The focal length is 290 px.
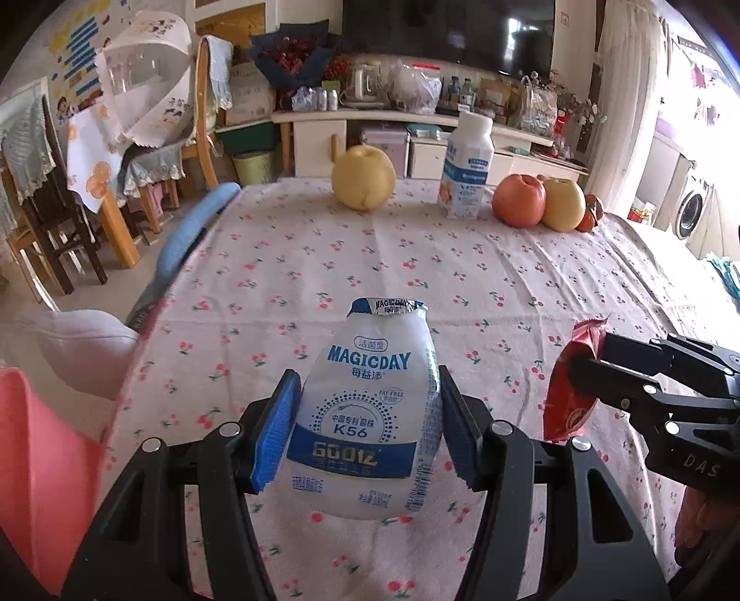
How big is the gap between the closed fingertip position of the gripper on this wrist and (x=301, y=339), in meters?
0.084

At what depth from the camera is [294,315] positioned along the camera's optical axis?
216mm

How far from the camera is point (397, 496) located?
7.9 cm

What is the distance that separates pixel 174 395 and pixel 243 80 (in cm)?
149.6

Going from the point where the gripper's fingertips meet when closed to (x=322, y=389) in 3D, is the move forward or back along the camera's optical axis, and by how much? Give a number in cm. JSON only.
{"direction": "back", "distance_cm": 2.6}

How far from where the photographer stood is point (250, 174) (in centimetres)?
125.8

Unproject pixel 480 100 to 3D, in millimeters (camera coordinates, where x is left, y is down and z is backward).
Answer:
(-635, -1119, -1181)

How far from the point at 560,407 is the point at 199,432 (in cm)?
21.2

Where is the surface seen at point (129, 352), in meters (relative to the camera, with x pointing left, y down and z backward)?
(0.214, 0.045, -0.188)

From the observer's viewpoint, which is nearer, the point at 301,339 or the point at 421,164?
the point at 301,339

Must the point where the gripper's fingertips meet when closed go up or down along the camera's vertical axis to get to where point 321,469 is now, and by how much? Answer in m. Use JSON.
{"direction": "down", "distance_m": 0.024}

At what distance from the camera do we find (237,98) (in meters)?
1.036

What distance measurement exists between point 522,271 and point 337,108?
120.8 centimetres

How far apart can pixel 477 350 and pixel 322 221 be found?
222mm

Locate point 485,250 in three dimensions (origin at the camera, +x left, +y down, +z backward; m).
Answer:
(-0.131, -0.056, -0.288)

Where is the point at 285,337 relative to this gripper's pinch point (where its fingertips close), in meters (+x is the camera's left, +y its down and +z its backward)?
(0.059, -0.009, -0.071)

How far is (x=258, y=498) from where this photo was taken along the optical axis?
0.120 m

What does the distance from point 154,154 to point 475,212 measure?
4.308 ft

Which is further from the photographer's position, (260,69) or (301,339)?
(260,69)

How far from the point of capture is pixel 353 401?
10.0 cm

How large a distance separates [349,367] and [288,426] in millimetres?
33

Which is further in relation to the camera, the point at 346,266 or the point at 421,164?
the point at 421,164

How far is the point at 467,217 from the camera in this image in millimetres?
334

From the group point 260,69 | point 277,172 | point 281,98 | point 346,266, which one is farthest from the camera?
point 277,172

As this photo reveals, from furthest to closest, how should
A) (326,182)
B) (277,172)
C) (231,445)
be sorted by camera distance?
(277,172)
(326,182)
(231,445)

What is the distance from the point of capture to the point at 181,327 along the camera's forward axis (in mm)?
202

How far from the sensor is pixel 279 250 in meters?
0.276
